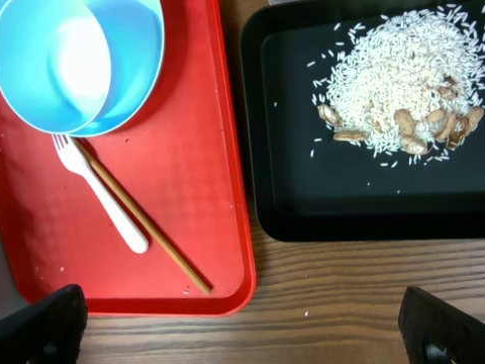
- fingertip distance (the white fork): 30.1 centimetres
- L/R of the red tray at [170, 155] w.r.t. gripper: left
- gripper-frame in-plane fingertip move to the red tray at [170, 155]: left by 7.3 centimetres / down by 4.0 centimetres
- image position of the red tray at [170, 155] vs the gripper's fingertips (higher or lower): higher
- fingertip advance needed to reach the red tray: 23.4 centimetres
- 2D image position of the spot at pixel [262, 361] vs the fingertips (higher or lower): lower
